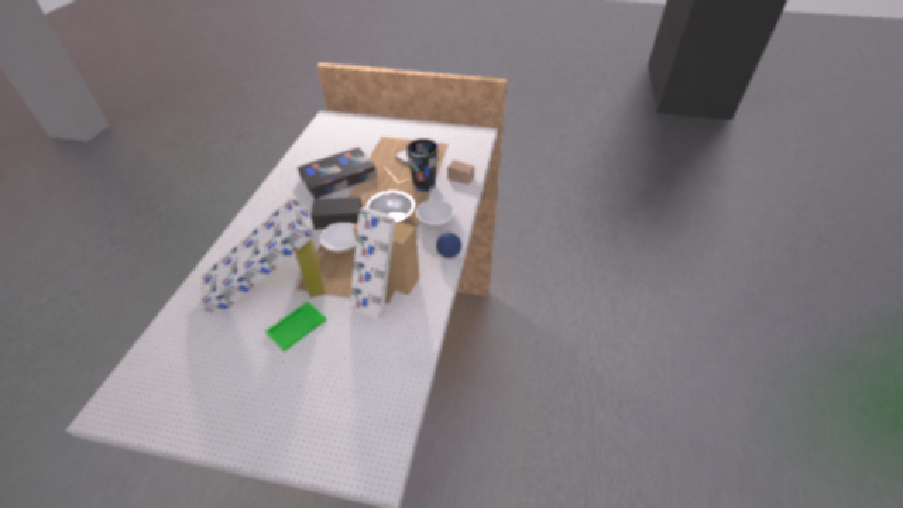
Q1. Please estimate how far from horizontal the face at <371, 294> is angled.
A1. 65°

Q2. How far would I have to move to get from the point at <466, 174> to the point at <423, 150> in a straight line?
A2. 12 cm

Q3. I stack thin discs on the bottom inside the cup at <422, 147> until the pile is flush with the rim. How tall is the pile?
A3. 11 cm

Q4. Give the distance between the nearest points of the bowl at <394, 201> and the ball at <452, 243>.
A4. 10 cm

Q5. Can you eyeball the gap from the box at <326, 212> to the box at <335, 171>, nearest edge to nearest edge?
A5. 5 cm

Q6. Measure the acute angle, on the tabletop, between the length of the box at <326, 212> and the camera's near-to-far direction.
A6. 85°

